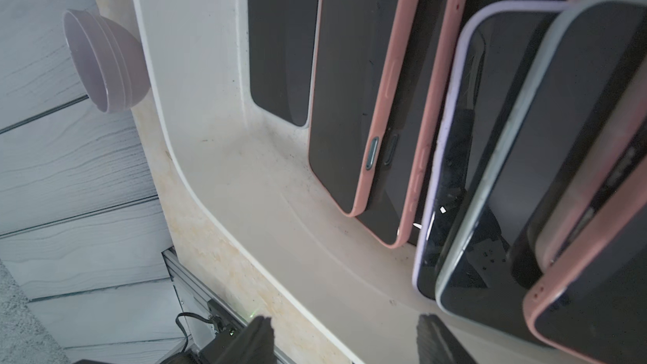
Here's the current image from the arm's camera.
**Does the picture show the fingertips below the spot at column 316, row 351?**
No

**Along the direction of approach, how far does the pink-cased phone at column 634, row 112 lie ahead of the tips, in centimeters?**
2.4 cm

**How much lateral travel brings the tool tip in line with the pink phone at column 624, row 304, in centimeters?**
Right: 11.1 cm

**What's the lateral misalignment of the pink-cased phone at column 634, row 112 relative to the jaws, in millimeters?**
Right: 96 mm

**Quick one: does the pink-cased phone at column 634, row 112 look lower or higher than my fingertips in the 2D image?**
Higher

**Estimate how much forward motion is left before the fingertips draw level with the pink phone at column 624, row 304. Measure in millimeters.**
9 mm

